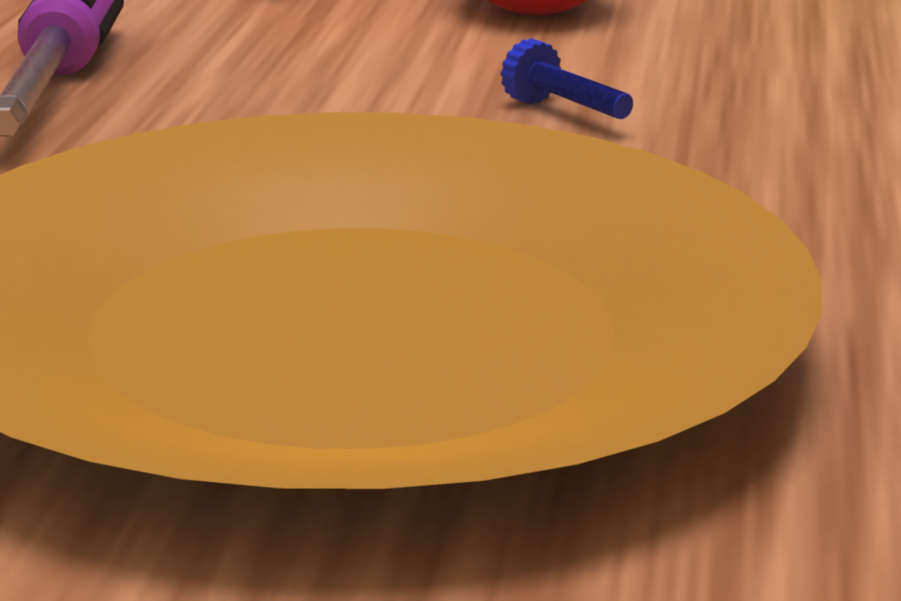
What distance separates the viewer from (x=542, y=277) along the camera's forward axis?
47.3cm

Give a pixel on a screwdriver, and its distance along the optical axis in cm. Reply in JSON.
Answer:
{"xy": [53, 48], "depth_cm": 59.6}

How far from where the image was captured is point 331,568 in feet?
1.180

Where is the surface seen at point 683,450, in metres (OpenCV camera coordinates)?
(0.047, 0.030, 0.403)

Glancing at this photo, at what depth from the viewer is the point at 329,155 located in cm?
52.0

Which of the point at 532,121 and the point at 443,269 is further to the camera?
the point at 532,121

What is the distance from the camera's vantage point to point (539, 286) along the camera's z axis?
0.468 meters

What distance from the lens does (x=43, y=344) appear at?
1.401ft

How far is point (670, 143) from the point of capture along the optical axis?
57.3 centimetres

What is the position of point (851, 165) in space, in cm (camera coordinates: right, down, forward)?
(11.3, -3.8, 55.8)

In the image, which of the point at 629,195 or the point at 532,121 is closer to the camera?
the point at 629,195

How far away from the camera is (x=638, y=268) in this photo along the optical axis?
1.532 feet

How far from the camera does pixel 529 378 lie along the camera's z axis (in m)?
0.423

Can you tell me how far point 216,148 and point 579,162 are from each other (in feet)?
0.310

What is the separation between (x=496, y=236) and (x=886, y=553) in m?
0.157

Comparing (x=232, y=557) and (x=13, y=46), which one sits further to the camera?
(x=13, y=46)

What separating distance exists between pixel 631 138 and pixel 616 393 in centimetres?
18.3

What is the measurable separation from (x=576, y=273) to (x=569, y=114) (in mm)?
133
